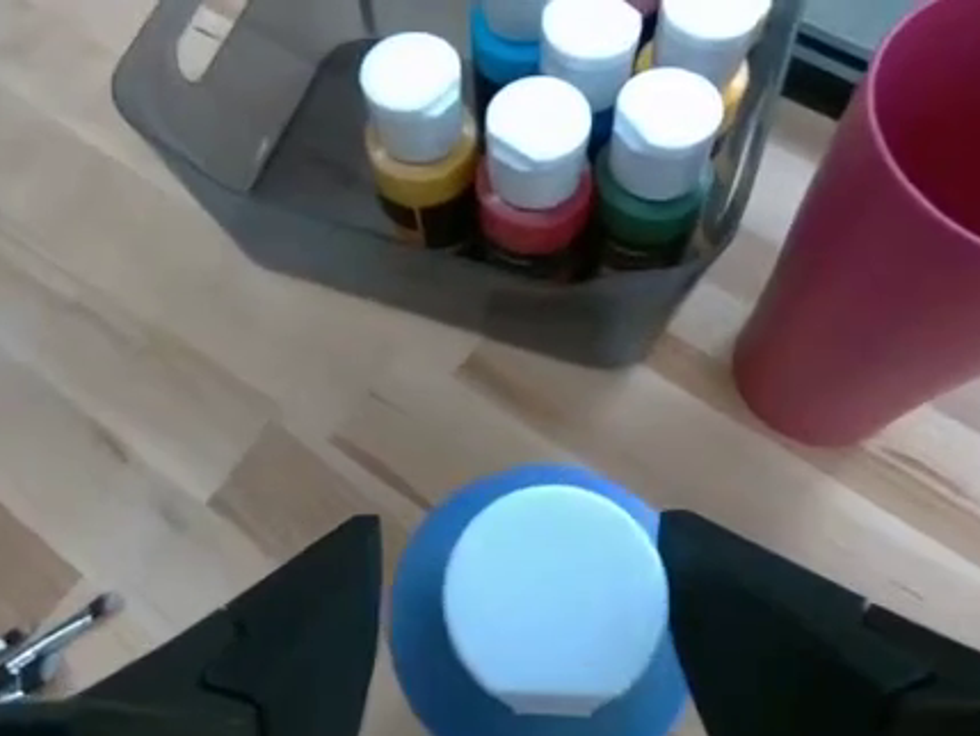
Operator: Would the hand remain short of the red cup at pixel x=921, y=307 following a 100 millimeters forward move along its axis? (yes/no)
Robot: No.
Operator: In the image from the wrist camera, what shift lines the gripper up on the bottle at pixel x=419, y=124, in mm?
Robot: Left 23 millimeters / up 58 millimeters.
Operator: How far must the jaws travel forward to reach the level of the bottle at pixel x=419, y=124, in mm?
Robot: Approx. 115 millimeters.
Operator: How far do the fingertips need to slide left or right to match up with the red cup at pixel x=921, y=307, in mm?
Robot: Right 90 millimeters.
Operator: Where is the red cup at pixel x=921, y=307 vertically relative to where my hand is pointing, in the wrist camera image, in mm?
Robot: Up 21 millimeters.
